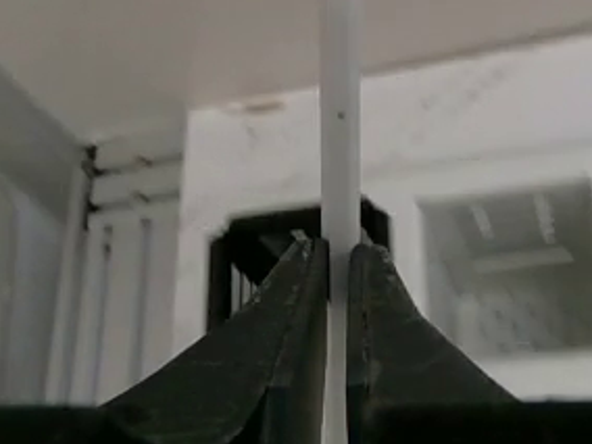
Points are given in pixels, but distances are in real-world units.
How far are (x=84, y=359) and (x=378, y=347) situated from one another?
0.49m

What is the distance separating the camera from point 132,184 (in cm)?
60.0

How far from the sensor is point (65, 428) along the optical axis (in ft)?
0.12

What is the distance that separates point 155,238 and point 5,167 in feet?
0.61

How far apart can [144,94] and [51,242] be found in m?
0.20

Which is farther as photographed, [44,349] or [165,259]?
[44,349]

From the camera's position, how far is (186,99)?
1.899ft

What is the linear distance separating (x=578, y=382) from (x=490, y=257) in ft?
0.35

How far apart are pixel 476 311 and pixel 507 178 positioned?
0.363 feet

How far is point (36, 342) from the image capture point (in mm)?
661

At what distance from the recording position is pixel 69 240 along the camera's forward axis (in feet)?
2.00

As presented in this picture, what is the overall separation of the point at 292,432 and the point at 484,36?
1.550ft

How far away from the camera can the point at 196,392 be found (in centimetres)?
8.2

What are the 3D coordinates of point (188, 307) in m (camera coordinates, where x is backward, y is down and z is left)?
(-0.522, 0.053, 0.066)

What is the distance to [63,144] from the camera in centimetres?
63.5

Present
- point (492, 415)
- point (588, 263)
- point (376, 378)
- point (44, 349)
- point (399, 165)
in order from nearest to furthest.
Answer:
point (492, 415) → point (376, 378) → point (588, 263) → point (399, 165) → point (44, 349)

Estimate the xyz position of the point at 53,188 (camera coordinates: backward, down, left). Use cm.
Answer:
(-72.2, -3.0, 20.8)

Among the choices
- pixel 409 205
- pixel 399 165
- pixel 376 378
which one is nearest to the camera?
pixel 376 378

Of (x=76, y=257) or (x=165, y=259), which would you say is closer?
(x=165, y=259)

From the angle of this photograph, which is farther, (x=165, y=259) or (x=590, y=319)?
(x=165, y=259)

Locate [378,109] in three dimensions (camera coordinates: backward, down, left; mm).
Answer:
(-539, -75, -55)

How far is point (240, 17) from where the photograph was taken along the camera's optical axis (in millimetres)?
502

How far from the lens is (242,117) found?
573mm
